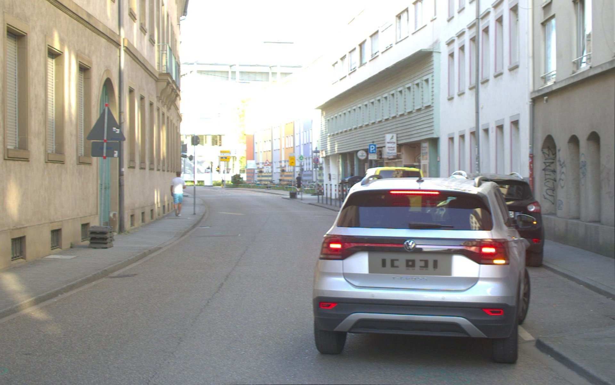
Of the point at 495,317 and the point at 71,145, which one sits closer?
the point at 495,317

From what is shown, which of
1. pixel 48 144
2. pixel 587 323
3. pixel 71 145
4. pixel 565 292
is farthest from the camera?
pixel 71 145

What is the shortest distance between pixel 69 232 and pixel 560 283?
412 inches

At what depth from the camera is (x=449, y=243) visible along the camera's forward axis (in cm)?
872

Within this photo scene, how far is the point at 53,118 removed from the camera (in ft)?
68.2

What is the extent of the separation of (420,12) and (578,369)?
135ft

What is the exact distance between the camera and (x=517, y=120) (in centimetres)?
3084

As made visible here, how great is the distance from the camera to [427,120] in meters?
46.4

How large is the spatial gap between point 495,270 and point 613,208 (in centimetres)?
1287

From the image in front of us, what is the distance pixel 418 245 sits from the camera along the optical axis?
8.50m

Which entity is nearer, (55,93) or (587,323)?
(587,323)

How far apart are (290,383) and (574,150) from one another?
1720 centimetres

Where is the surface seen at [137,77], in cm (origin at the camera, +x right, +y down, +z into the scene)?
(-460, -302, 3015)

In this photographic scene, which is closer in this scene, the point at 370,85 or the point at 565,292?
the point at 565,292

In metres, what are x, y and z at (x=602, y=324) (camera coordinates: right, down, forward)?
(3.23, 1.46, 11.93)

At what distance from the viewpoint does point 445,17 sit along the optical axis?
44024 mm

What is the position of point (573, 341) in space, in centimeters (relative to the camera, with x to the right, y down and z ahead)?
(249, 141, 1020)

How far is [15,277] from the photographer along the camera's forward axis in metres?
15.6

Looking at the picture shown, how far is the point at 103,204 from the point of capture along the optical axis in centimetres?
2582

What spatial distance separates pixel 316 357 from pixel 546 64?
19.4m

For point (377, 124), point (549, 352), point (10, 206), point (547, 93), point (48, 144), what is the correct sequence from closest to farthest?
point (549, 352)
point (10, 206)
point (48, 144)
point (547, 93)
point (377, 124)

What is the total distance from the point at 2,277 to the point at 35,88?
16.1 ft

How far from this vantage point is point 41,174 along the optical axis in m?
19.9
